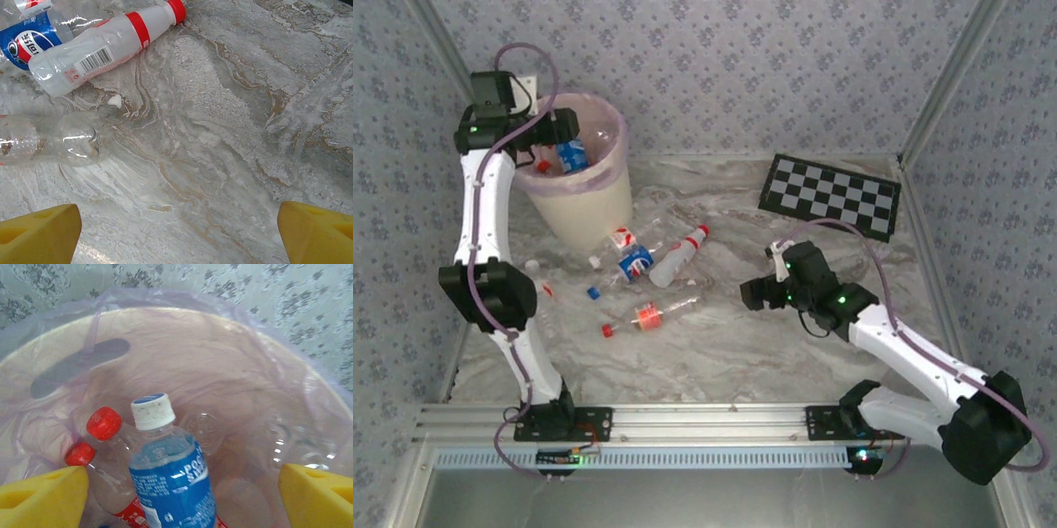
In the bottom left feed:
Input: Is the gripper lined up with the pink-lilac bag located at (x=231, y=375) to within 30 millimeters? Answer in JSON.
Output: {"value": false}
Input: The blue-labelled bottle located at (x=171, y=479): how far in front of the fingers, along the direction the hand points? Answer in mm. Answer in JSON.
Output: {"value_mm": 41}
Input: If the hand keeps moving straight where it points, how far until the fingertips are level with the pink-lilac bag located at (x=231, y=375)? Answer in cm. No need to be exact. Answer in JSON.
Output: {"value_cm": 14}
